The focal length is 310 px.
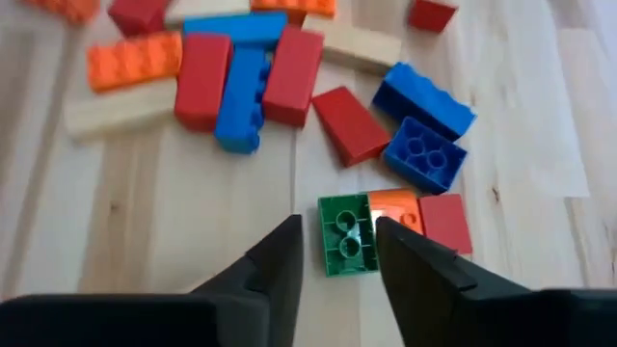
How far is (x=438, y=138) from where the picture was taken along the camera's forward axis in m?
0.207

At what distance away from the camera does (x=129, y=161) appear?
0.702ft

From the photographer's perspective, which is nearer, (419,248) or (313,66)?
(419,248)

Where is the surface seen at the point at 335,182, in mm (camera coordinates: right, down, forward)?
(15, 5, 220)

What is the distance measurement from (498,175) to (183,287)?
0.232 metres

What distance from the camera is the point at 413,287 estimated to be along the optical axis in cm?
7.4

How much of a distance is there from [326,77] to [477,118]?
0.121m

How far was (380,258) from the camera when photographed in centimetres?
9.9

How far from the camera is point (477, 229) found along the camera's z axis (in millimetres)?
218

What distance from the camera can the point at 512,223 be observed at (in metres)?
0.220

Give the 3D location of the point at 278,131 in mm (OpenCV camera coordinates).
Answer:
(-25, -32, 227)

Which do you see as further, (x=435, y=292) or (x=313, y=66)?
(x=313, y=66)

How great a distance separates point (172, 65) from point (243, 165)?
83mm

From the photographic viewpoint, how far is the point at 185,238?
204 millimetres

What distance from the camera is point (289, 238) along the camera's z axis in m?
0.086

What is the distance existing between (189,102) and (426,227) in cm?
16.8

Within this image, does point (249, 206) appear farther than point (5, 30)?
No

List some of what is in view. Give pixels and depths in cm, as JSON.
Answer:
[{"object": "green block", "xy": [348, 234], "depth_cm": 19.1}]
